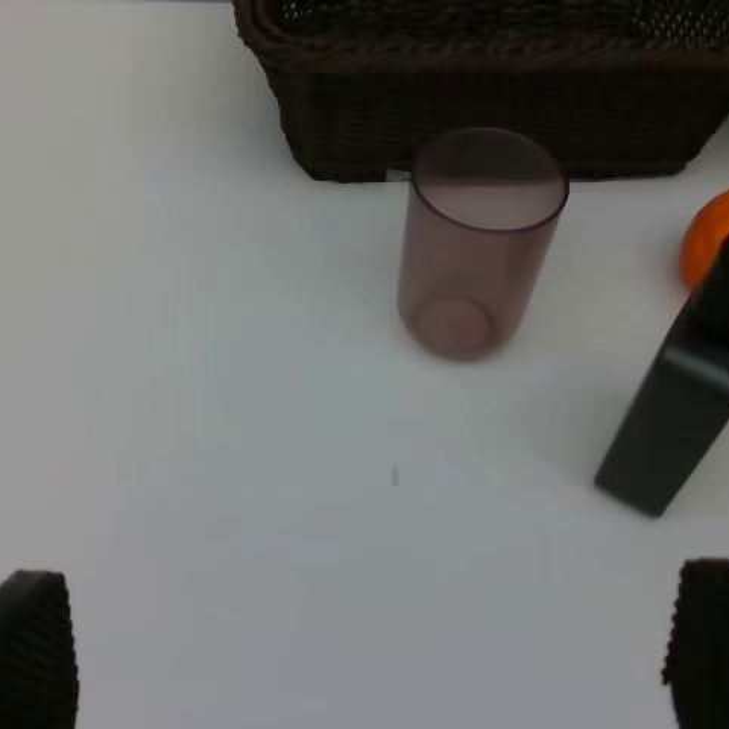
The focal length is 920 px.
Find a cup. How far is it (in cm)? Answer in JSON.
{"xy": [479, 245], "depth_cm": 38.6}
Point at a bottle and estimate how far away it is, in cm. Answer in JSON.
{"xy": [703, 388], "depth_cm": 33.9}
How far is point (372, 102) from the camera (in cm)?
46.9
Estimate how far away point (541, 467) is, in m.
0.43
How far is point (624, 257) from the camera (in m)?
0.51
